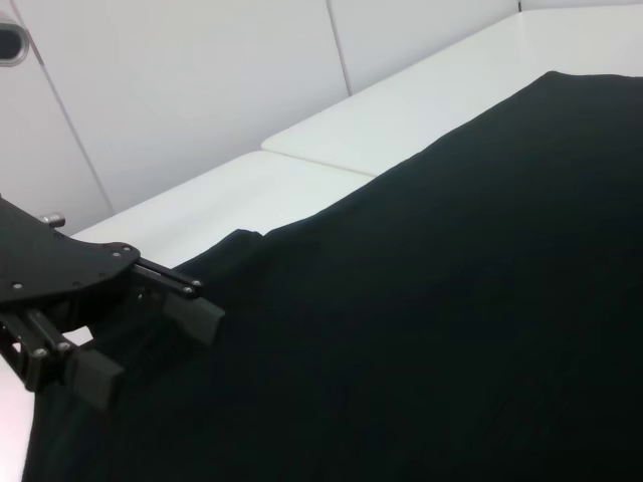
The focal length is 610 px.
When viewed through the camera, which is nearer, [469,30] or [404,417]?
[404,417]

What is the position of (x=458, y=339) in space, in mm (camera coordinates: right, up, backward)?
(81, -61, -380)

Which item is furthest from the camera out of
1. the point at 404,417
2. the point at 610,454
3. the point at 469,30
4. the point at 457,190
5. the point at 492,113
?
the point at 469,30

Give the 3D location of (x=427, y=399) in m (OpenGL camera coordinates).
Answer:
(0.056, -0.088, -0.343)

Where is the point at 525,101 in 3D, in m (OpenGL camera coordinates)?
(0.231, 0.164, -0.717)

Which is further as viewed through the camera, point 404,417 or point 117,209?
point 117,209

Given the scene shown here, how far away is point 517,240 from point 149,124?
1.725 feet

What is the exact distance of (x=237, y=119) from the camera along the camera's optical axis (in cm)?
87.3

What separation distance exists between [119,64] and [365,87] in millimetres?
401

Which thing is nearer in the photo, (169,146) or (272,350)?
(272,350)

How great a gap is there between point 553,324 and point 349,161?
389mm

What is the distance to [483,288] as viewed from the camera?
0.420 metres

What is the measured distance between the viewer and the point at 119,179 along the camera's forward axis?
79.0cm

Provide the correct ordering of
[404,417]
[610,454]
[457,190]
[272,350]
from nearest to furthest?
[610,454]
[404,417]
[272,350]
[457,190]

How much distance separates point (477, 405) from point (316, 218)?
0.292 metres

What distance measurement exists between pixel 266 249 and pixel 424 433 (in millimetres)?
266

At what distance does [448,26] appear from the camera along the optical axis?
1071 mm

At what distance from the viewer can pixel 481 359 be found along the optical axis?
1.178ft

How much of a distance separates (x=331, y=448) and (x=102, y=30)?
609 mm

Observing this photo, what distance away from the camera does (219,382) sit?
1.324 ft

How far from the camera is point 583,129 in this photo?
0.604 metres

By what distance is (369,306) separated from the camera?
0.437 meters

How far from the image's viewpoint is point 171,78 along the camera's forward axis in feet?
2.623
